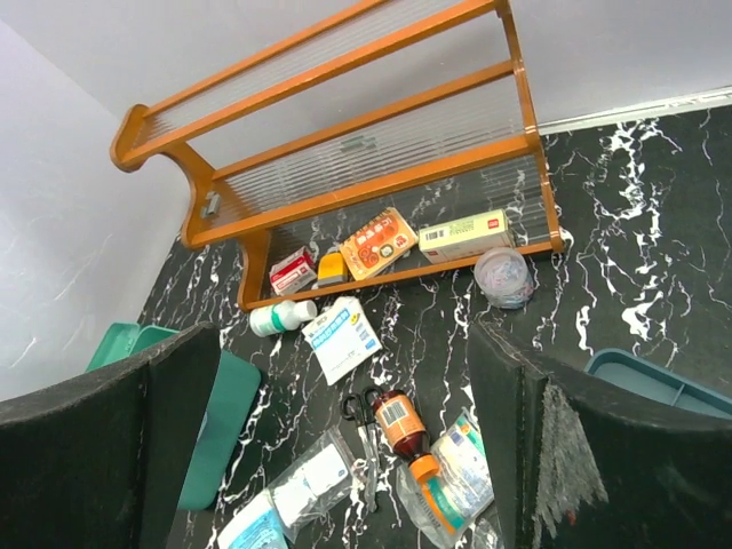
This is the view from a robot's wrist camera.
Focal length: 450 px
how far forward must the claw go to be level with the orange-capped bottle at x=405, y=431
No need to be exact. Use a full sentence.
The approach depth from the fingertips to the orange-capped bottle at x=405, y=431 is about 4 inches.

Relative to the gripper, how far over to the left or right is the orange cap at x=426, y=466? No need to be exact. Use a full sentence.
I need to move sideways to line up with the orange cap at x=426, y=466, and the move is 3 inches to the right.

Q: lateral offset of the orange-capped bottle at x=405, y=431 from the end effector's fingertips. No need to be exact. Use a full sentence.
The off-center distance of the orange-capped bottle at x=405, y=431 from the gripper centerline is 2 inches to the right.

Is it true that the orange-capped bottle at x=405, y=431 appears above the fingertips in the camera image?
No.

